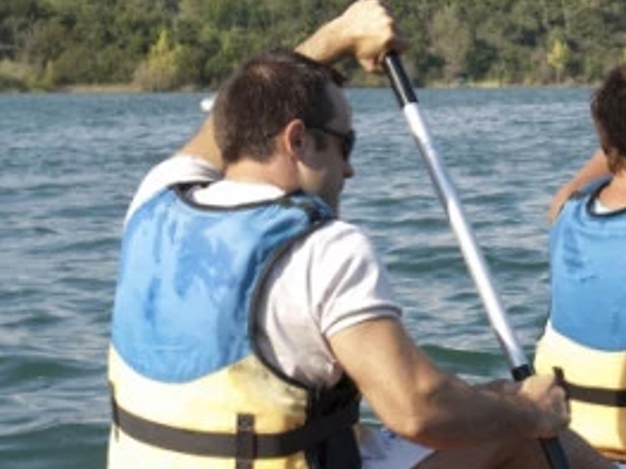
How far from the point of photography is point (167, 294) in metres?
4.11

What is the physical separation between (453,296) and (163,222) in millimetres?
6357

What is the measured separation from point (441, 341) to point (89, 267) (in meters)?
4.08

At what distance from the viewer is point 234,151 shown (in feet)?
13.7

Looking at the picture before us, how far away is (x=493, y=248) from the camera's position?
41.4ft

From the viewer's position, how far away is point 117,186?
65.2 ft

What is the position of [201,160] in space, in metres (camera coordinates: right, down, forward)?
(-0.29, -0.19, 4.67)

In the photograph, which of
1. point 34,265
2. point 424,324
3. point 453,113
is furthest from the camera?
point 453,113

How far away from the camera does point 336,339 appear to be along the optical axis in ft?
12.9

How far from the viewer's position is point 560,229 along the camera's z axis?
532 cm

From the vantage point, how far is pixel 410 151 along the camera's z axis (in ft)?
81.8

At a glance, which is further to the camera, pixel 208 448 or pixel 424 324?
pixel 424 324

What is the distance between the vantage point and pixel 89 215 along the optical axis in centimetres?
1626

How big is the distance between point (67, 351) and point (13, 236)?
575 centimetres

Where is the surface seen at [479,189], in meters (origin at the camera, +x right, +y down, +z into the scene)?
(1.73, -0.47, 18.09)

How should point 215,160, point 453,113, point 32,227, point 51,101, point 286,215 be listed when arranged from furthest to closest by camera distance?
point 51,101 > point 453,113 > point 32,227 > point 215,160 > point 286,215

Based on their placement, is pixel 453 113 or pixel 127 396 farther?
pixel 453 113

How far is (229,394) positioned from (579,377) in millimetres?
1643

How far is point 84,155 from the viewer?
26392 mm

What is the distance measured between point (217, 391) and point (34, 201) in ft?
46.9

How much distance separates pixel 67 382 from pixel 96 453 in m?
1.39

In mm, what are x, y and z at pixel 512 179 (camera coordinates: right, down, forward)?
(2227, -612, 19392)

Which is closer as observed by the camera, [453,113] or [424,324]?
[424,324]
